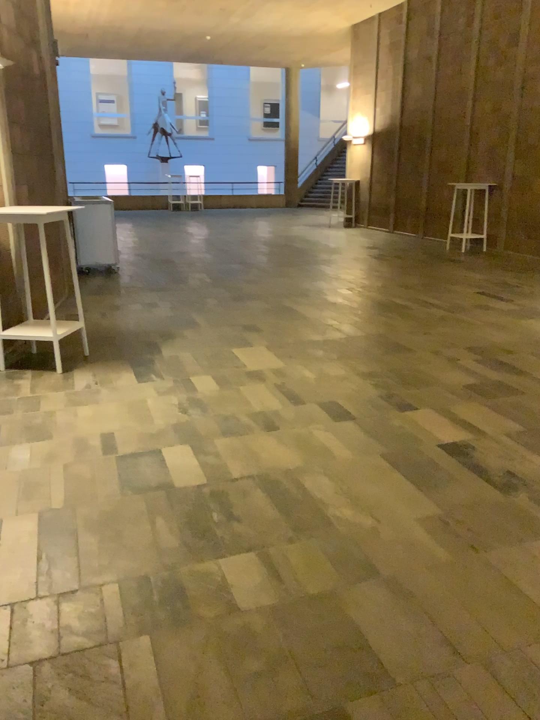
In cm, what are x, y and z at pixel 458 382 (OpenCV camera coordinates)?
(136, 22, 427)

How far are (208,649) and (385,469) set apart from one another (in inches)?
56.2

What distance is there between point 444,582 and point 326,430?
137 cm

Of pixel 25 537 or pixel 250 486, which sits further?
pixel 250 486

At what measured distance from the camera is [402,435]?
11.3 ft

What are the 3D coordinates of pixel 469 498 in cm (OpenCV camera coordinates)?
(94, 68, 280)

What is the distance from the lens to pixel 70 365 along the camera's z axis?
4555 millimetres

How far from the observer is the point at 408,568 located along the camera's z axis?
231 cm

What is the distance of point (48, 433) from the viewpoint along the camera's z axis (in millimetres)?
3447

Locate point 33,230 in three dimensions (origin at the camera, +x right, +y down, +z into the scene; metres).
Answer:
(-1.82, -0.94, 4.61)

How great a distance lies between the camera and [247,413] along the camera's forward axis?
3729mm

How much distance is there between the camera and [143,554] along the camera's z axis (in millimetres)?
2379

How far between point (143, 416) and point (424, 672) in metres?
2.30

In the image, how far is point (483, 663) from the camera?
1.88 metres

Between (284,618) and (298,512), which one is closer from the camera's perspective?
(284,618)

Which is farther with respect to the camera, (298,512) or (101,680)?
(298,512)

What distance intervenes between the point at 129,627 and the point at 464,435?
2195 mm

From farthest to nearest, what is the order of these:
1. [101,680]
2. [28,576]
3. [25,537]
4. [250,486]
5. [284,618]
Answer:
[250,486]
[25,537]
[28,576]
[284,618]
[101,680]

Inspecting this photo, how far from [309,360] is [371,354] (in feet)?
1.72

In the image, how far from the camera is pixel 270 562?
2.34 metres

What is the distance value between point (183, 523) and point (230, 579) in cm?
43

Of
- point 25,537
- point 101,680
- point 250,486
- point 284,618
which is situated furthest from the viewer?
point 250,486

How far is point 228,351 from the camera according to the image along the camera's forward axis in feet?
15.9
